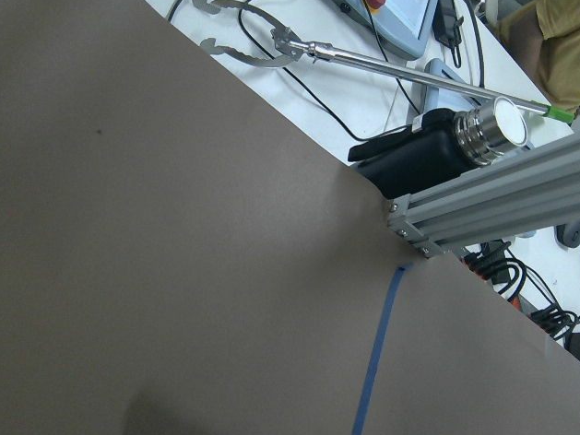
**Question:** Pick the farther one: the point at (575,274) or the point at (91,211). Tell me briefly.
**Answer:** The point at (575,274).

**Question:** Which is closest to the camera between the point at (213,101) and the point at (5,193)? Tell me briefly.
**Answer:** the point at (5,193)

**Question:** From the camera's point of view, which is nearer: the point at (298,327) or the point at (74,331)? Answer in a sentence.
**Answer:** That's the point at (74,331).

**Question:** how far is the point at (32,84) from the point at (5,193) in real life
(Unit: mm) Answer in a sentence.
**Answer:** I'd say 73 millimeters.

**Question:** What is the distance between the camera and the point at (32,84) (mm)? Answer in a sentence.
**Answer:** I'd say 267 millimeters.

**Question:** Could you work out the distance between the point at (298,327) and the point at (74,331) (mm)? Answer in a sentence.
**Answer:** My estimate is 157 millimeters.

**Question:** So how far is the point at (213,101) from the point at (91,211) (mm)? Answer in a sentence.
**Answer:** They're about 131 millimeters apart.

